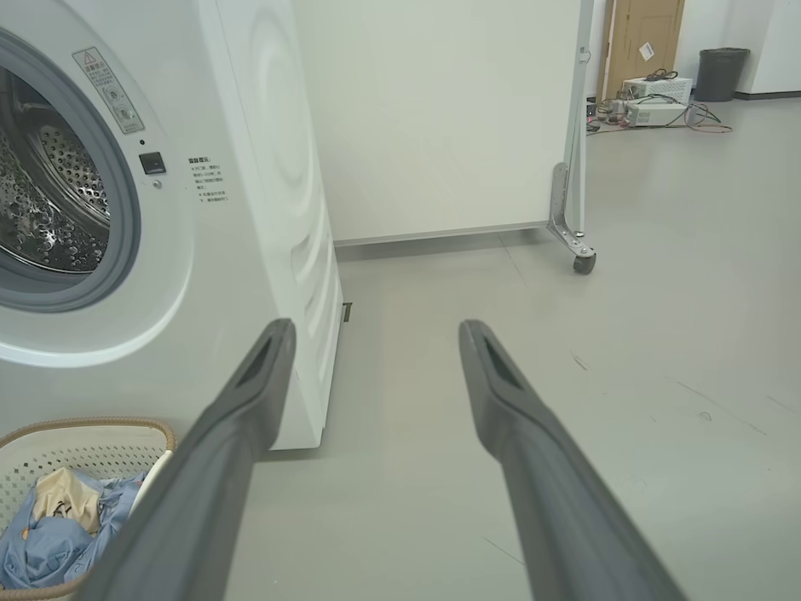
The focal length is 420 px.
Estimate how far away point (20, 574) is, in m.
0.450
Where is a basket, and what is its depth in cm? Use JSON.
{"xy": [106, 446], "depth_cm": 56.0}
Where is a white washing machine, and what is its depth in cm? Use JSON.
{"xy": [72, 188], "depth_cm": 69.1}
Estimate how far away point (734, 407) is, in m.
0.583
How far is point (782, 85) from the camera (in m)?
2.141
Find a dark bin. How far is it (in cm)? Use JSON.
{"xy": [723, 60], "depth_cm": 214.2}
